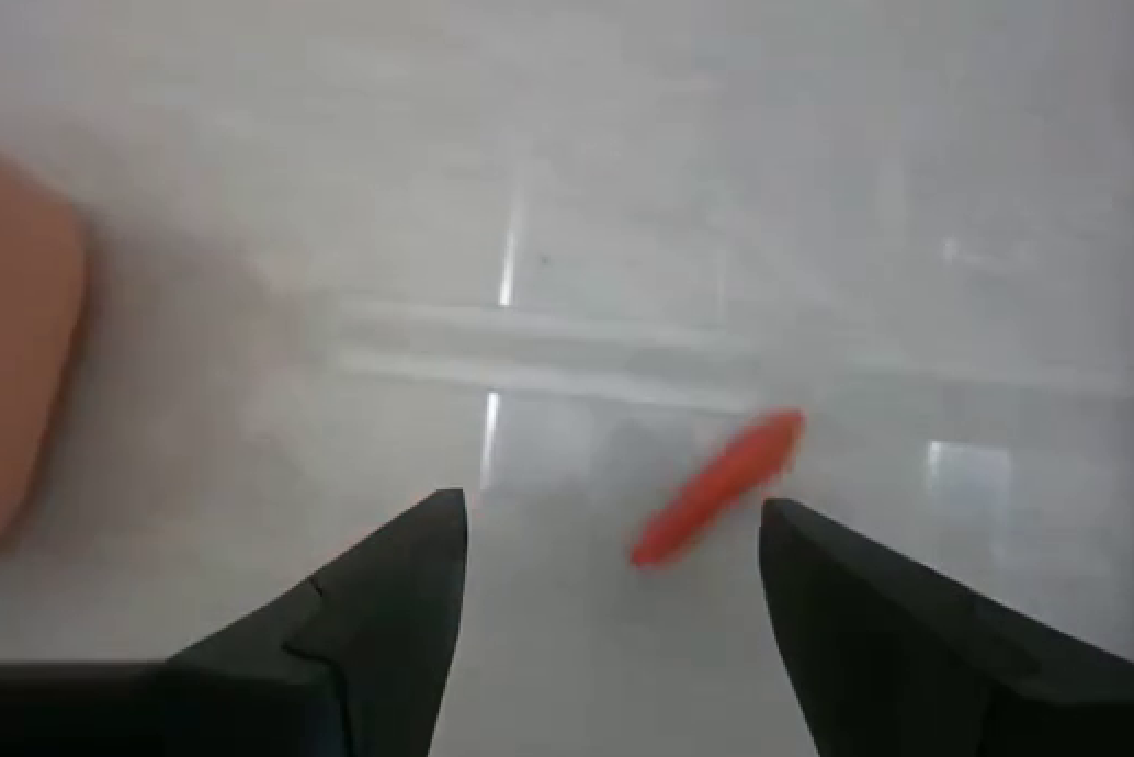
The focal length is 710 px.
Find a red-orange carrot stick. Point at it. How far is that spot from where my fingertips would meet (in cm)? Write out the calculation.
Where the fingertips would meet: at (624, 522), depth: about 10.9 cm
Red-orange carrot stick: at (757, 453), depth: about 18.8 cm
Ahead = object depth - fingertip depth = 18.8 - 10.9 = 7.9 cm
Right of the fingertips: about 4.3 cm
Down from the fingertips: about -0.5 cm
Total distance = sqrt(ahead^2 + right^2 + down^2) = sqrt(7.9^2 + 4.3^2 + (-0.5)^2) = 9.0 cm
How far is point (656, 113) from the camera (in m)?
0.21
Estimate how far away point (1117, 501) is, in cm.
18.3
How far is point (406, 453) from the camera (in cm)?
20.6
